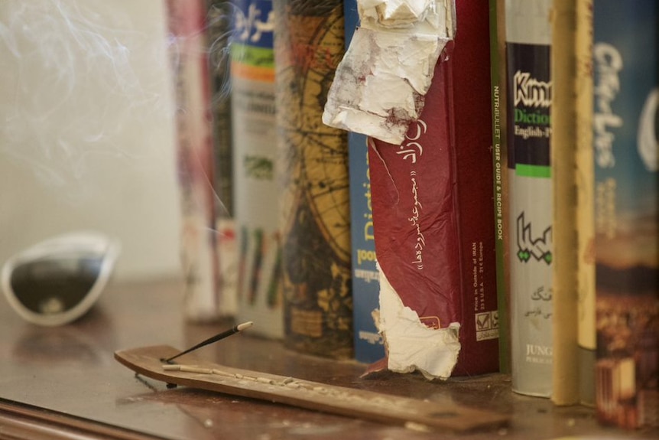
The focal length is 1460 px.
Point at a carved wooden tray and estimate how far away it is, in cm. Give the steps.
Pixel: (304, 391)
Opposite edges: (115, 357), (506, 422)
Apparent size = sqrt((506 - 115)**2 + (422 - 357)**2) = 396 px
True size ~ 21.0 cm
Distance from the camera = focal length * true size / apparent size = 1460 * 21.0 / 396 = 77.4 cm
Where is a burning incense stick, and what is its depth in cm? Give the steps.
Pixel: (215, 338)
Opposite edges: (164, 361), (252, 322)
Apparent size = sqrt((252 - 164)**2 + (361 - 322)**2) = 96 px
True size ~ 5.5 cm
Distance from the camera = focal length * true size / apparent size = 1460 * 5.5 / 96 = 83.6 cm
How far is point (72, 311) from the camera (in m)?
1.068
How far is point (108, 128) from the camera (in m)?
1.007
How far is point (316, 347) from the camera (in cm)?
89.8
